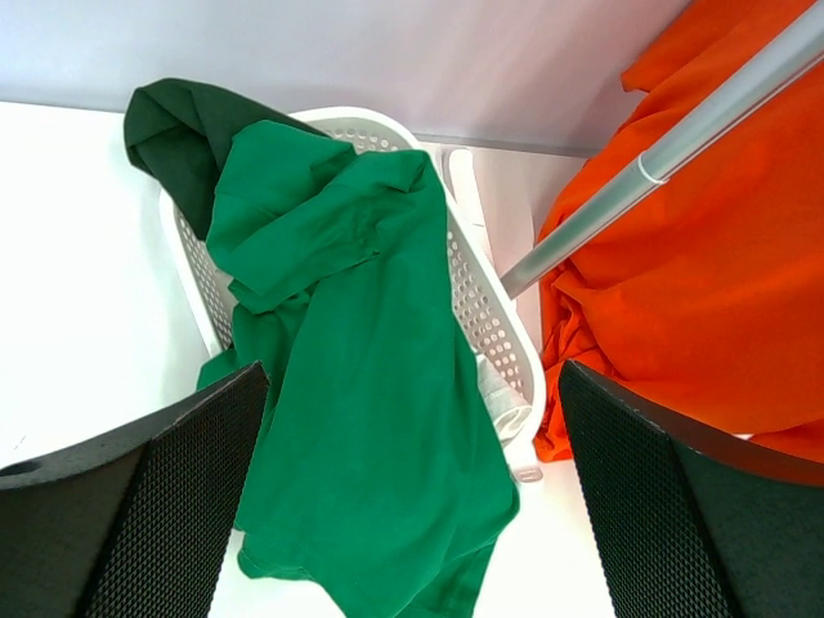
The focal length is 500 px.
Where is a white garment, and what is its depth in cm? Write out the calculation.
Pixel: (507, 408)
Edge pixels: (489, 360), (518, 432)
Size in pixels = sqrt((518 - 489)^2 + (432 - 360)^2) = 78 px
Real size ≈ 6.5 cm
Depth = focal length * real size / size in pixels = 500 * 6.5 / 78 = 41.7 cm
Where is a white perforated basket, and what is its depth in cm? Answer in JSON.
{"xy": [482, 305], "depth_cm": 45.7}
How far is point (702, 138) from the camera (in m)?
0.269
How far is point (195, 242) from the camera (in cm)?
42.3
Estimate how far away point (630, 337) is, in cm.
45.5
